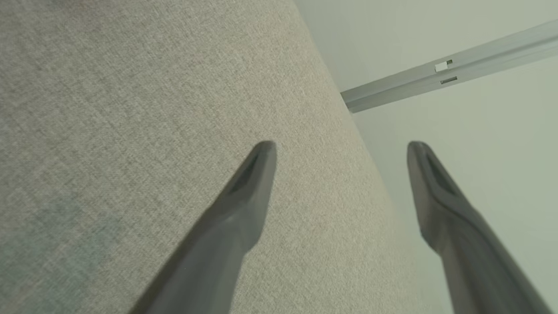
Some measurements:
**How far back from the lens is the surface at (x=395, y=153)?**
808 millimetres.

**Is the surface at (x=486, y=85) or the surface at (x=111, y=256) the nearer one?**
The surface at (x=111, y=256).

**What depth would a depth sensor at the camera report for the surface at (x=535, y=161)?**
650 millimetres.

